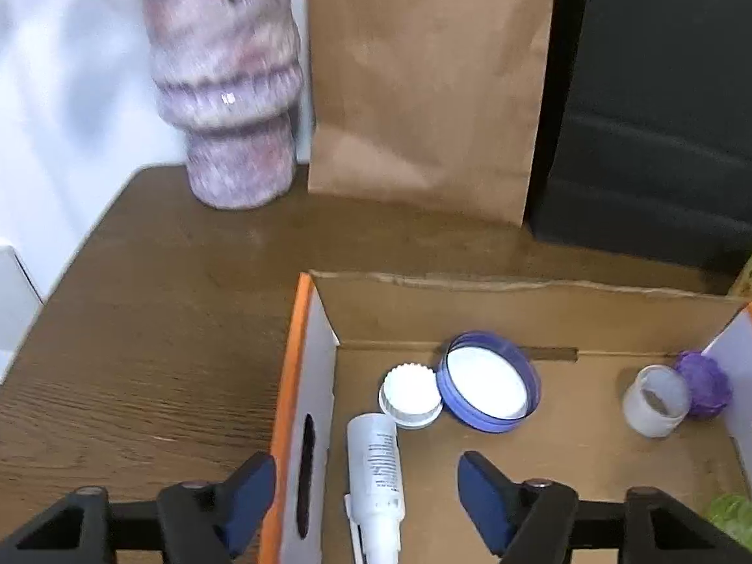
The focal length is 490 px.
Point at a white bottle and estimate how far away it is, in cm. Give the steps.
Pixel: (375, 480)
Endpoints: (346, 505), (404, 499)
Apparent span = √((404 - 346)² + (505 - 499)²) = 58 px
True span ≈ 3.1 cm
Distance from the camera = focal length × true span / apparent span = 490 × 3.1 / 58 = 26.2 cm
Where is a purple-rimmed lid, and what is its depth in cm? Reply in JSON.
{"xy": [487, 381], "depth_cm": 30.9}
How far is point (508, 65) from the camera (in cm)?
33.7
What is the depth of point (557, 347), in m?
0.33
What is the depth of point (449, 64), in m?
0.35
